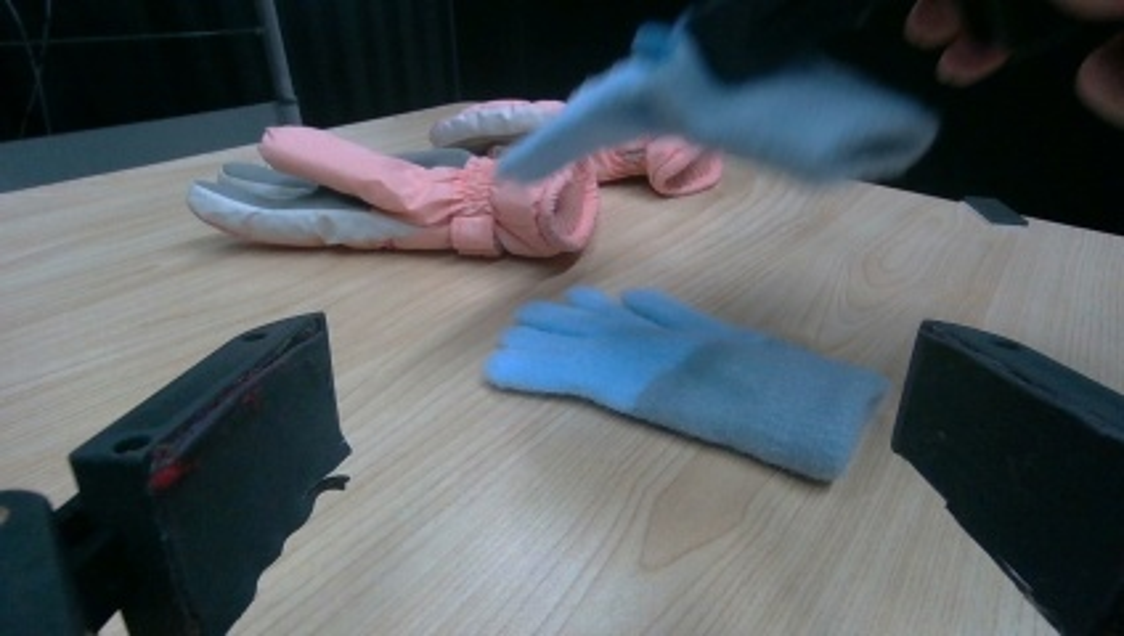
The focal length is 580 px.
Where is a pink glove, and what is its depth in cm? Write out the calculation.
Position in the image: (486, 218)
Edge pixels: (320, 184), (593, 218)
Size in pixels = sqrt((593 - 320)^2 + (218 - 184)^2) = 275 px
True size ≈ 14.0 cm
Depth = focal length * true size / size in pixels = 580 * 14.0 / 275 = 29.5 cm
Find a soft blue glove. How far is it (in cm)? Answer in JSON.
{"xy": [809, 120], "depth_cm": 15.4}
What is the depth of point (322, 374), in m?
0.085
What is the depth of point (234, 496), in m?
0.066
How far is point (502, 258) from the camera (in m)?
0.295
